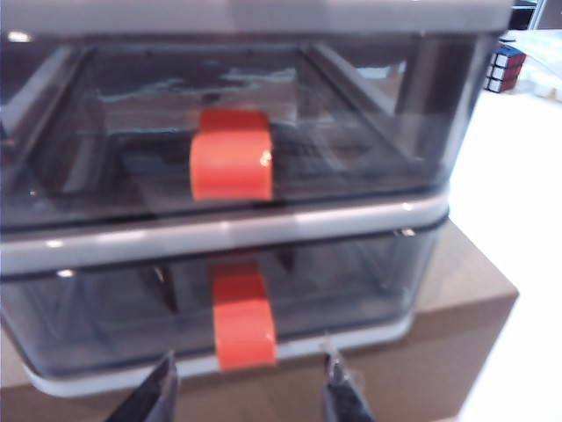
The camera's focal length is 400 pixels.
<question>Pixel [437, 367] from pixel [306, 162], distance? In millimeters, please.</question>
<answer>116</answer>
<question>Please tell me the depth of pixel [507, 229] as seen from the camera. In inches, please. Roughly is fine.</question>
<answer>14</answer>
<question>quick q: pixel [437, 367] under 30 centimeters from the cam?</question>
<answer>yes</answer>
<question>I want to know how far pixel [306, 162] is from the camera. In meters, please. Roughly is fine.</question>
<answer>0.12</answer>
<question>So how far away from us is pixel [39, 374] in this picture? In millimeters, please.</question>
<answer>127</answer>
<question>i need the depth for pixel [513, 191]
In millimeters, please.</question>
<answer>406</answer>
